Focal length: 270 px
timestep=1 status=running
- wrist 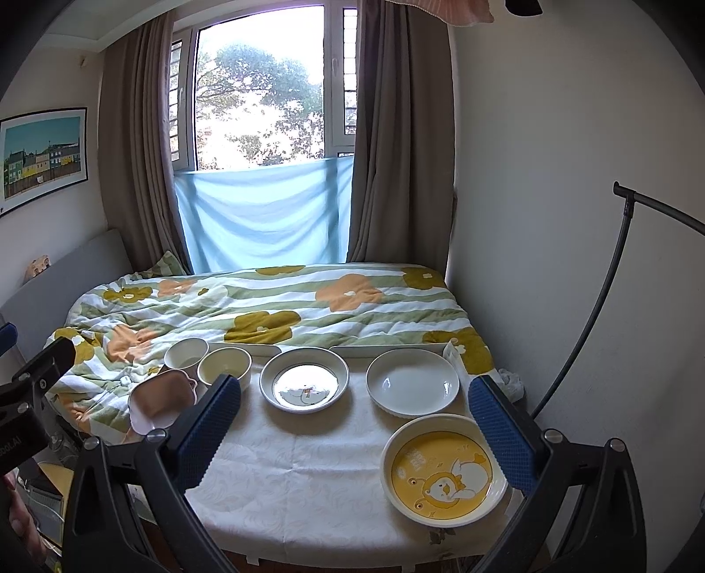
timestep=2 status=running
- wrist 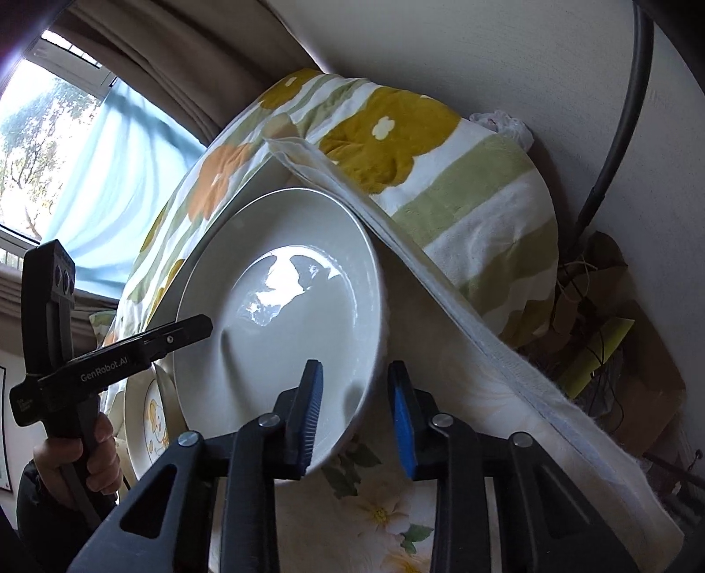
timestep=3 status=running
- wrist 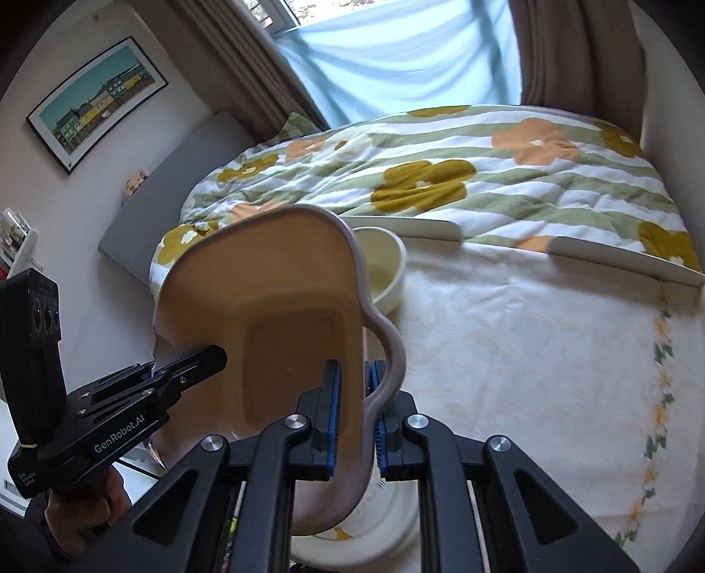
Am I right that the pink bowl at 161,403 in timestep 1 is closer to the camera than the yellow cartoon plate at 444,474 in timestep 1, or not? No.
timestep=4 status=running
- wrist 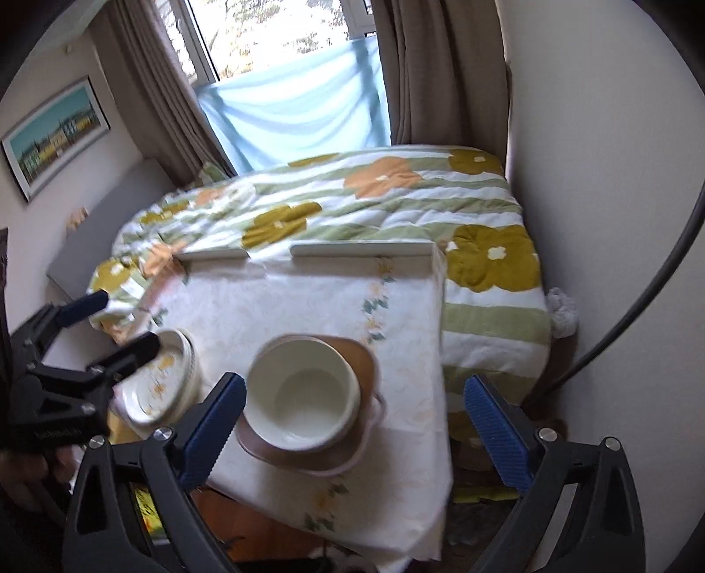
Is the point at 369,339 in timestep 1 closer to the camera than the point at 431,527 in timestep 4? No.
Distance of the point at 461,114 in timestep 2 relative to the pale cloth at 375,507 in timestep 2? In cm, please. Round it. 73 centimeters.
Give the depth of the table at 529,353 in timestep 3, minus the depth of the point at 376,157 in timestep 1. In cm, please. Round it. -102 centimeters.
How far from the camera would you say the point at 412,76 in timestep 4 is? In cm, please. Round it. 84 centimeters.
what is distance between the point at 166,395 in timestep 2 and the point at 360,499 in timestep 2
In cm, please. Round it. 17 centimeters.
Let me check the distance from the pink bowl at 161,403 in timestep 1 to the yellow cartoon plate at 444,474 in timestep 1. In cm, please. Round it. 53 centimeters.
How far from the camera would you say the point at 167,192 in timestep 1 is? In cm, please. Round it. 127 centimeters.
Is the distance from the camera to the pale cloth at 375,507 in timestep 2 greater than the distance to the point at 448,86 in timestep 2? No.
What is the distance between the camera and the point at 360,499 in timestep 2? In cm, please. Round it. 12 centimeters.
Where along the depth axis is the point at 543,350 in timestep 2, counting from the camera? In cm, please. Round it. 53 centimeters.
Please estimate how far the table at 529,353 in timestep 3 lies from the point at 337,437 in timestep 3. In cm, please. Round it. 21 centimeters.
